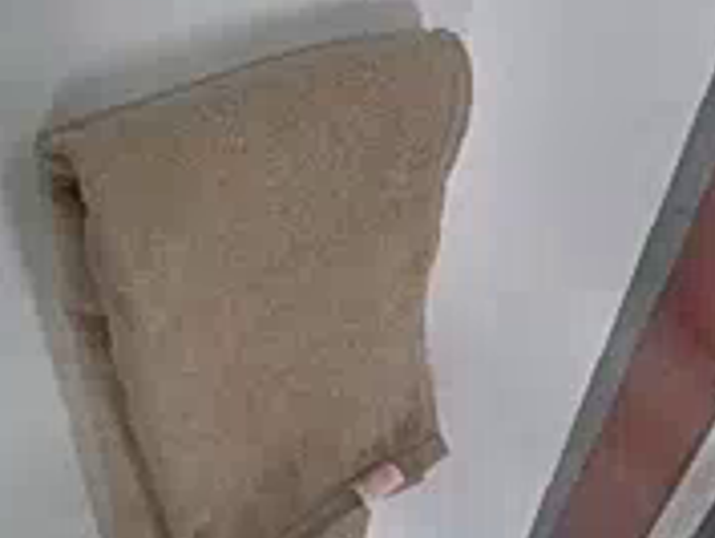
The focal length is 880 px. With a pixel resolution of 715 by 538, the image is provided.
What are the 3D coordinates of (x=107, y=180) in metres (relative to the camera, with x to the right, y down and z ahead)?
(-0.085, -0.030, 0.294)

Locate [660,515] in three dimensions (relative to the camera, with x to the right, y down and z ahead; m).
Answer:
(1.474, 1.203, 4.346)

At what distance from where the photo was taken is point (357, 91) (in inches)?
13.16

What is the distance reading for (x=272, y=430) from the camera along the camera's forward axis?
44.9 cm

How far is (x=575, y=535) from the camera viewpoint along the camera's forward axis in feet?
12.482

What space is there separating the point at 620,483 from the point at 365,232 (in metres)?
3.576

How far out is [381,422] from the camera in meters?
0.503

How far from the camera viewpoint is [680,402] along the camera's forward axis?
3.442 m

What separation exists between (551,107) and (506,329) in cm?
16.8

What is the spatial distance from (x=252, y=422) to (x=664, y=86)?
0.943ft

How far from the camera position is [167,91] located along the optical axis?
32.0cm

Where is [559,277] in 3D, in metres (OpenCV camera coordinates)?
(0.126, 0.005, 0.556)

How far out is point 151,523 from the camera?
18.60 inches

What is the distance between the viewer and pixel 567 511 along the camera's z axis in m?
3.527

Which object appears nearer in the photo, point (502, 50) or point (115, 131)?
point (115, 131)

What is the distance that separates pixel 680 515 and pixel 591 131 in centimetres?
451.1

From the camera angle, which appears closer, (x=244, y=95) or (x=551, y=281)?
(x=244, y=95)

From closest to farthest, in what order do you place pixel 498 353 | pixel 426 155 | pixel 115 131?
1. pixel 115 131
2. pixel 426 155
3. pixel 498 353

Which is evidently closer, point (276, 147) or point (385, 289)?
point (276, 147)

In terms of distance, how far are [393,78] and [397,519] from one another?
0.403 meters

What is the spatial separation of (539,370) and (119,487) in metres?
0.309

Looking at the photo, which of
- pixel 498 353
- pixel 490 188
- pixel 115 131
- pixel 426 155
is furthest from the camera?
pixel 498 353

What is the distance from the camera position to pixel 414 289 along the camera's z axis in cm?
44.0
